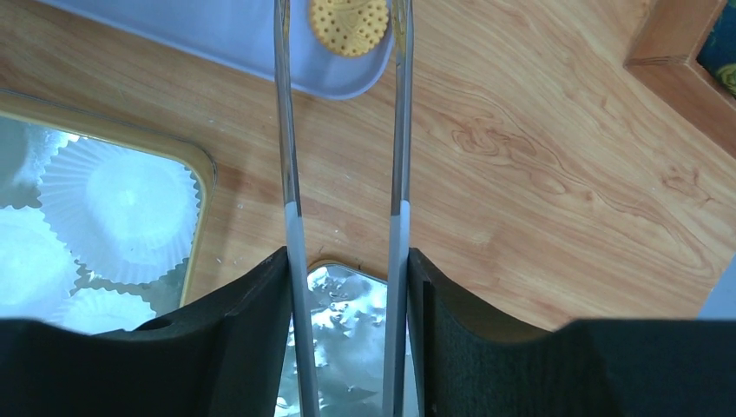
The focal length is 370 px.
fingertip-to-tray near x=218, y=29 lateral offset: 77 millimeters to the left
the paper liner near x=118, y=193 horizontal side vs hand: left
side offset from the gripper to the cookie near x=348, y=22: 4 millimeters to the left
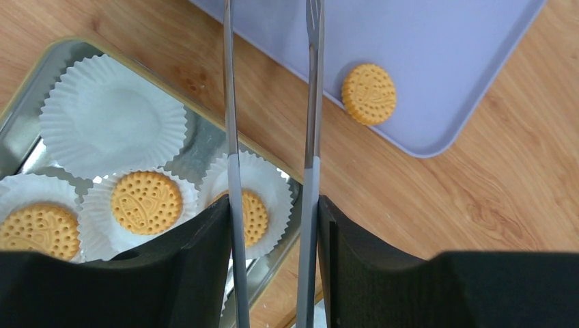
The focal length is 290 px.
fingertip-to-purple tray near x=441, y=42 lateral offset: 137 millimeters to the right
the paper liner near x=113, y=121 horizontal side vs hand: left
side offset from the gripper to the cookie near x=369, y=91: 69 millimeters to the right
